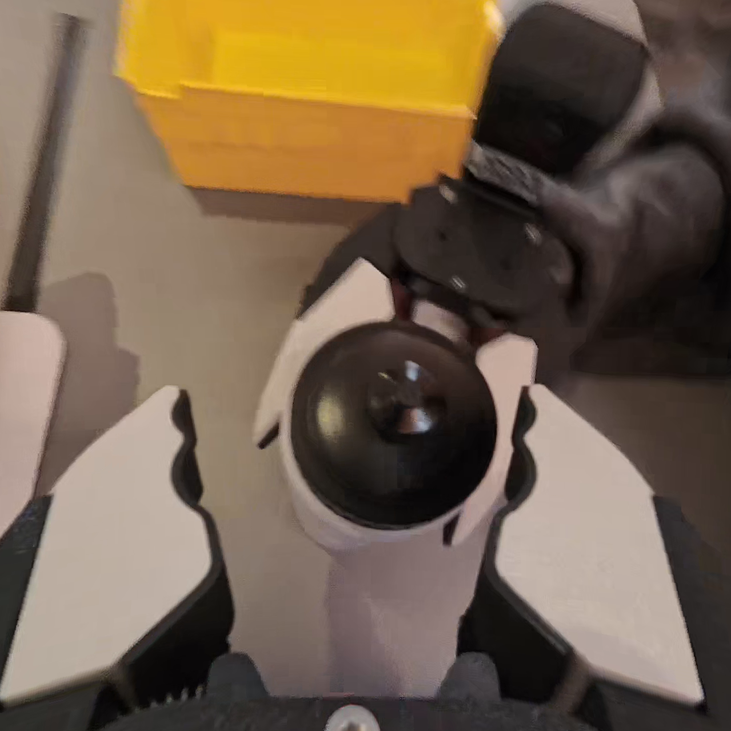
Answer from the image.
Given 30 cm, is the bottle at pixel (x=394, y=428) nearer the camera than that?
Yes.
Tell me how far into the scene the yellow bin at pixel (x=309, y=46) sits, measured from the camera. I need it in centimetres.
48.9
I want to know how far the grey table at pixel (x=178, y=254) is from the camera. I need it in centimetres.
38.4
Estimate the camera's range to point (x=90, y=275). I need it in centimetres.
36.7
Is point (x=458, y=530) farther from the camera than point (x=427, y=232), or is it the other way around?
point (x=427, y=232)
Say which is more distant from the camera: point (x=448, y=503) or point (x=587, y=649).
point (x=448, y=503)
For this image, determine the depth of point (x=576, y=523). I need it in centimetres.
7.7
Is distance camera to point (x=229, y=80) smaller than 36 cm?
No.
